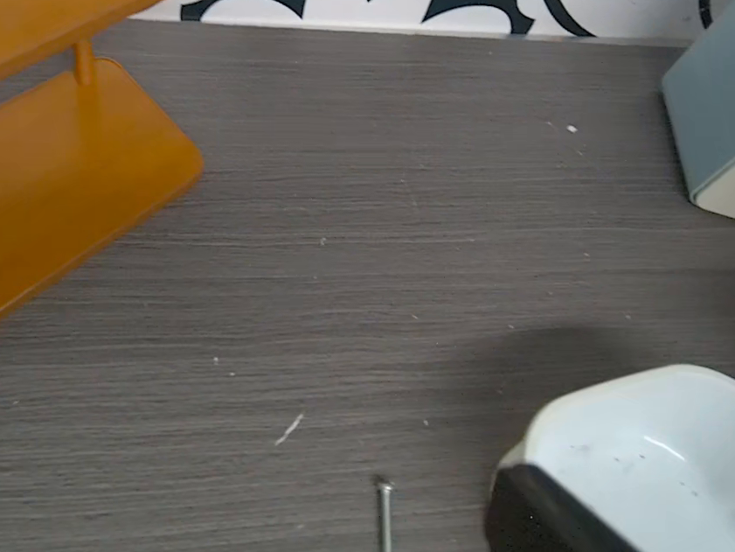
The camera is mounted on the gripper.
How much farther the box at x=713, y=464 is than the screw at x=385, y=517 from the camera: sixty-two millimetres.
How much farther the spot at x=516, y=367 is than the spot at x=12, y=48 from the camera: one hundred ninety-six millimetres.
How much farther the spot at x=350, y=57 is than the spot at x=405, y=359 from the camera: one hundred twenty millimetres.
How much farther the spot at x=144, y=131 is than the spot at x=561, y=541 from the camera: three hundred ten millimetres.
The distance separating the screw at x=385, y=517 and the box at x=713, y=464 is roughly one hundred ninety-two millimetres.
